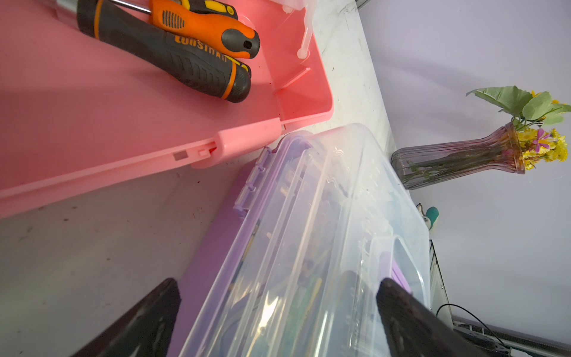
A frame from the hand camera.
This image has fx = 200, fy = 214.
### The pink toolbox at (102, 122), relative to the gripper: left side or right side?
Left

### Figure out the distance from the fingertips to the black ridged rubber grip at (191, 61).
161 millimeters

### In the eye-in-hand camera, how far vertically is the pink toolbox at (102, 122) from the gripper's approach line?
Up by 58 millimeters

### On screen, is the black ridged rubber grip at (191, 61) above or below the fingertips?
Above

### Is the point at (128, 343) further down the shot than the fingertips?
Yes

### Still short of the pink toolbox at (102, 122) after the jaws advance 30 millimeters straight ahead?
Yes

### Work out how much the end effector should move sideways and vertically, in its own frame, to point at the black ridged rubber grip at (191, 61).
Left by 70 millimeters and up by 92 millimeters

